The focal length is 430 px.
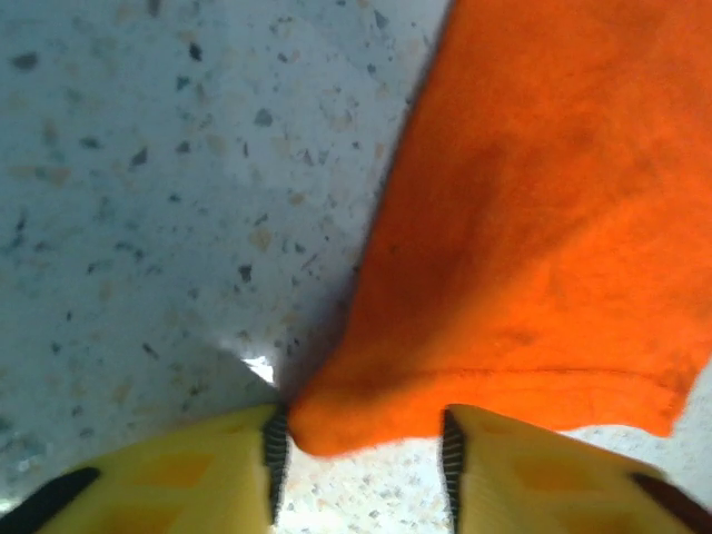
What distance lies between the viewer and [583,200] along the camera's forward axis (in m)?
0.107

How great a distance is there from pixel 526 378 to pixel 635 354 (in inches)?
2.13

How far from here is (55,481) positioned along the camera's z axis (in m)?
0.060

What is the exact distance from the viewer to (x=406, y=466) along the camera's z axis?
0.119 m

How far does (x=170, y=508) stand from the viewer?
5.7 centimetres

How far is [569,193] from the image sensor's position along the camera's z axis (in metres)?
0.103

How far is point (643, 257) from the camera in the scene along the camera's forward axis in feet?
0.423

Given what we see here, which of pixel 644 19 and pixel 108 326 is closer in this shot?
pixel 108 326

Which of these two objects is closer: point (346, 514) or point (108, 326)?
point (108, 326)

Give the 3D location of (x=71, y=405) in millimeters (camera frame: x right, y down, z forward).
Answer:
(-47, 23, 71)

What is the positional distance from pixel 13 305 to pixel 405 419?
8.3 centimetres

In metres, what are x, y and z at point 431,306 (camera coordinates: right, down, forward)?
(0.017, 0.009, 0.097)

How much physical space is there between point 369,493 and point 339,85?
0.102 meters

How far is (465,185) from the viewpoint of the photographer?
8.9cm

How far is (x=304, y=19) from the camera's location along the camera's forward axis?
0.212 ft

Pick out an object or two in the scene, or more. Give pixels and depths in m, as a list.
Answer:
- t-shirt (534, 223): 0.102 m

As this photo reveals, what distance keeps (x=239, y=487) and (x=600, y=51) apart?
0.109 meters

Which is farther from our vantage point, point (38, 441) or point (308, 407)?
point (308, 407)
